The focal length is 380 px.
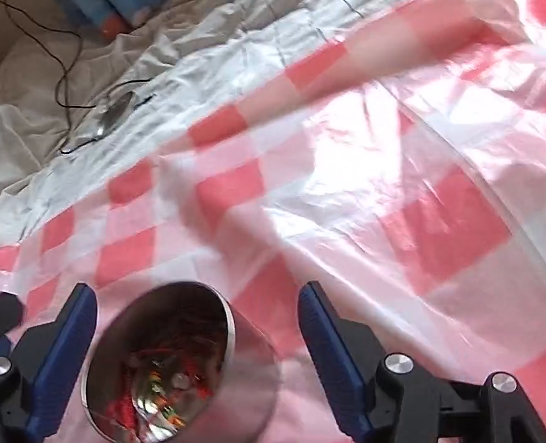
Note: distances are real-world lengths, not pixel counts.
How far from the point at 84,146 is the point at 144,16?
0.359 meters

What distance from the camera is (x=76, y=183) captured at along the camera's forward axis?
0.501 m

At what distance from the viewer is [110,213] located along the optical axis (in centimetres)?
36.8

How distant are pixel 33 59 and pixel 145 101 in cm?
40.5

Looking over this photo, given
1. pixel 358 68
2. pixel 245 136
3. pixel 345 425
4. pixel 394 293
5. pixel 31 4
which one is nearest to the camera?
pixel 345 425

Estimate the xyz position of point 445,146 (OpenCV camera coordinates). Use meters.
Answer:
(0.106, -0.042, 0.212)

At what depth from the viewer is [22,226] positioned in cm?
51.1

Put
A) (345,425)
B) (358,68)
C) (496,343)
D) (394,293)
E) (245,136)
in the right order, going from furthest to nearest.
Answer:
(245,136)
(358,68)
(394,293)
(496,343)
(345,425)

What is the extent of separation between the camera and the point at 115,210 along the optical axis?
0.369 meters

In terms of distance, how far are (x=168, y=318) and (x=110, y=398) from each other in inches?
2.37

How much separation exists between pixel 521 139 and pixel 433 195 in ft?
0.211

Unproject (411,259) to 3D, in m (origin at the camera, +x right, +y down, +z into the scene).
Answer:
(0.071, 0.020, 0.185)

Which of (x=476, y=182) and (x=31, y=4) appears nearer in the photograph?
(x=476, y=182)

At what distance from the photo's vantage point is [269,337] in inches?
8.10

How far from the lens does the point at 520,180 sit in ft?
0.549

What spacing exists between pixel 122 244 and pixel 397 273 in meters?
0.239

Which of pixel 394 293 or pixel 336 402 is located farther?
pixel 394 293

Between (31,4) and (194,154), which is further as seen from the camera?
(31,4)

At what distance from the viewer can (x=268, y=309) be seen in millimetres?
215

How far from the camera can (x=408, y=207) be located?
0.204 m

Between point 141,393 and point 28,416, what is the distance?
15.6cm

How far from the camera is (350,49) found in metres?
0.298

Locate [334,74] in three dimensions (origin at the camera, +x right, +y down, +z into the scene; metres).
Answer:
(0.055, -0.122, 0.304)
